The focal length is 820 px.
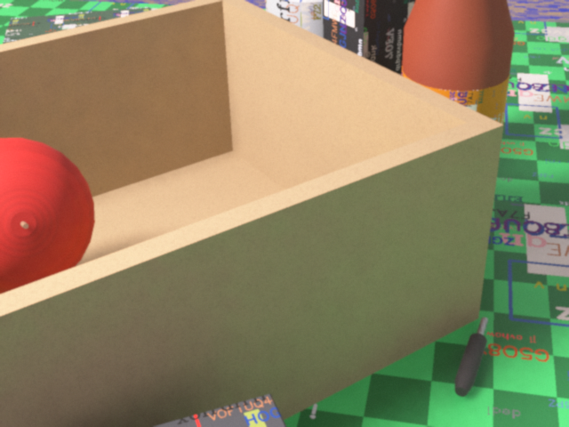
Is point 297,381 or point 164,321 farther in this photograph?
point 297,381

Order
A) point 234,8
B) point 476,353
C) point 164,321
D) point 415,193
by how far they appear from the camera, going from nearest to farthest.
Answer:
point 164,321
point 415,193
point 476,353
point 234,8

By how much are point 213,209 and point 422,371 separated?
197mm

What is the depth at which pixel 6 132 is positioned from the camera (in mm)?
516

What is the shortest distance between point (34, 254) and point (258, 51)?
0.218m

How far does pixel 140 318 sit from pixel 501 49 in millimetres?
242

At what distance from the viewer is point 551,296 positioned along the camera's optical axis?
471mm

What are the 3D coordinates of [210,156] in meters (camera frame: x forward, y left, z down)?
(0.615, 0.056, -0.043)

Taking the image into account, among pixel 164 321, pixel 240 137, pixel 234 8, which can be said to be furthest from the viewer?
pixel 240 137

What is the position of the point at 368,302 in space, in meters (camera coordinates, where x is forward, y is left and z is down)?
(0.393, -0.040, 0.043)

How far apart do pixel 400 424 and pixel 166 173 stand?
0.928 feet

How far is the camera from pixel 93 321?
304 millimetres

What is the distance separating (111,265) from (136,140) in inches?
11.05

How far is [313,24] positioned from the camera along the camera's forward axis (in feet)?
2.027

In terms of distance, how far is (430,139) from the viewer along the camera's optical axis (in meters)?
0.381

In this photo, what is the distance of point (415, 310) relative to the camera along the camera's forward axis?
41.9cm

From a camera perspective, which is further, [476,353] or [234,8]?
[234,8]

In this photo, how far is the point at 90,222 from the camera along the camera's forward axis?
427 millimetres

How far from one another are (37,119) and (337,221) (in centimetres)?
25.6

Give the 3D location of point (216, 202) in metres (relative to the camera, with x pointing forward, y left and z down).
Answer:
(0.562, 0.047, -0.008)

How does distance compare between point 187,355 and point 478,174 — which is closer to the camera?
point 187,355

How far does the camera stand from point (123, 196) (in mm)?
573

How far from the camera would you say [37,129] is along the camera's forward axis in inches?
20.75
